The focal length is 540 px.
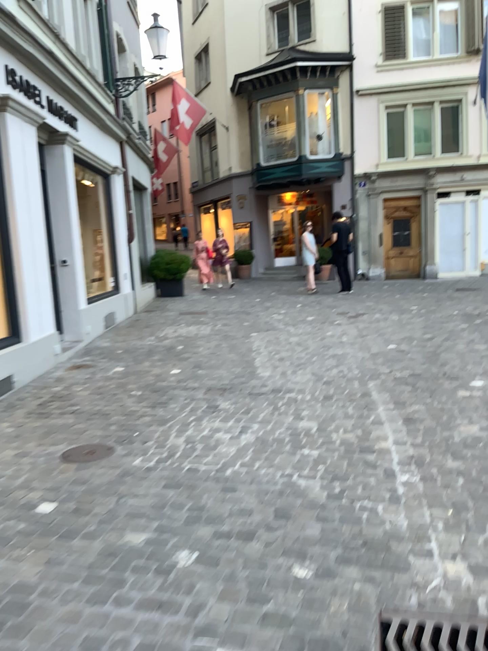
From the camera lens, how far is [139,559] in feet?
7.39

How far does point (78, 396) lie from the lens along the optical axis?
4.55 metres

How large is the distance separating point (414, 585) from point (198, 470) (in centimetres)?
139

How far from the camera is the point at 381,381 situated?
15.8 ft

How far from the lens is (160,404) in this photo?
432 centimetres

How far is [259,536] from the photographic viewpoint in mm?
2406

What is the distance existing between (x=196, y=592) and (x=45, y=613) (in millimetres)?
536

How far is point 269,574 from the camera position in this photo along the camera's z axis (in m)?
2.13

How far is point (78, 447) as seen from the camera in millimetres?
3463

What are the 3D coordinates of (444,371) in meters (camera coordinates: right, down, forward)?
(1.86, 0.49, 4.99)

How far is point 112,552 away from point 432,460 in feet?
6.04

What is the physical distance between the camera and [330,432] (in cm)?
364

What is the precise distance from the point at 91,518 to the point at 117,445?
93 centimetres

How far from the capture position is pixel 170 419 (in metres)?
3.96

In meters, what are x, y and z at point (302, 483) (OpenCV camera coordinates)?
(0.32, 0.88, 2.91)

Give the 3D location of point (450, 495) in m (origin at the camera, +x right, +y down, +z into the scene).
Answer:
(1.03, 0.88, 2.69)

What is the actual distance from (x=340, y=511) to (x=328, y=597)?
64 centimetres

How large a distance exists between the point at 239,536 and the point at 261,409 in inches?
69.9
